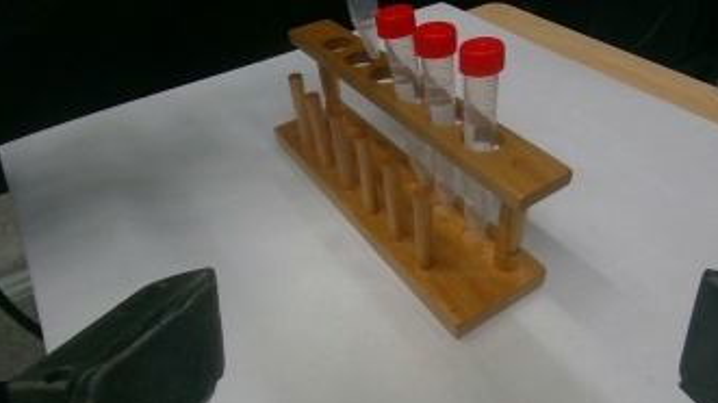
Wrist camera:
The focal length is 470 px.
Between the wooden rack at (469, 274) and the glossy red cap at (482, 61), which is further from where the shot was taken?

the wooden rack

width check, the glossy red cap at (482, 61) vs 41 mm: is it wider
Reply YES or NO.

NO

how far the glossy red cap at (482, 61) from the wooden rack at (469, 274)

117 mm

